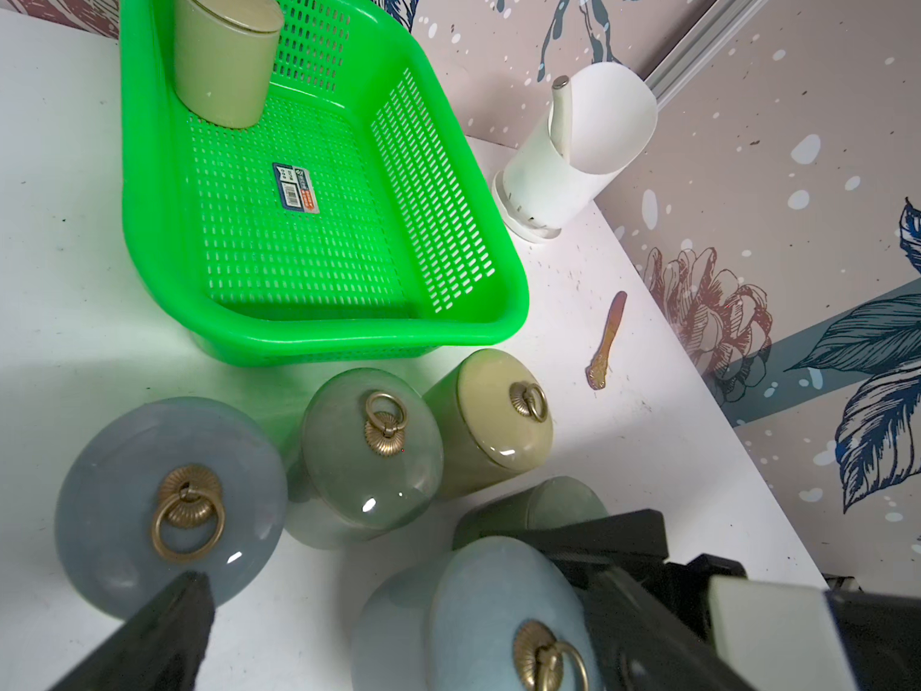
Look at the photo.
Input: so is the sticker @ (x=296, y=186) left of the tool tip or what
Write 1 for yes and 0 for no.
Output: 1
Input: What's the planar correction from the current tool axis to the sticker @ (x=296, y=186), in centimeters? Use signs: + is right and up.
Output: (-9.9, 4.8)
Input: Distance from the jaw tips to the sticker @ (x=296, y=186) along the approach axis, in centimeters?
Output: 34.3
